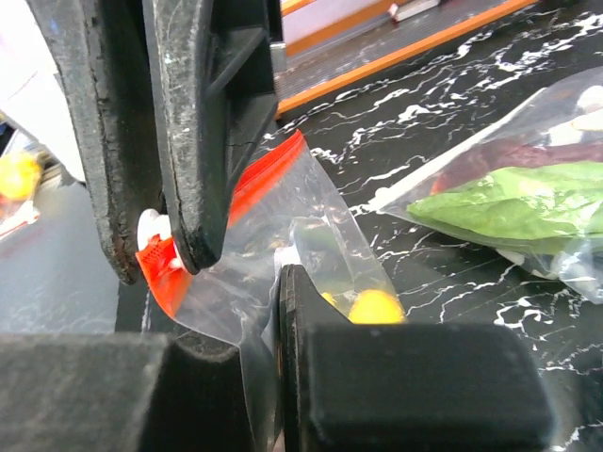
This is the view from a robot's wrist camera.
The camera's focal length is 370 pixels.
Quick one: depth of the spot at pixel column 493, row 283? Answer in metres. 0.351
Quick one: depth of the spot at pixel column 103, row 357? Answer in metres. 0.032
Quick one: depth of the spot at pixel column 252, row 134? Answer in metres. 0.114
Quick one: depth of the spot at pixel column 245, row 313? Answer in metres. 0.094
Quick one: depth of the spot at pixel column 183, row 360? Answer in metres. 0.041
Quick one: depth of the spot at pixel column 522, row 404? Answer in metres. 0.030
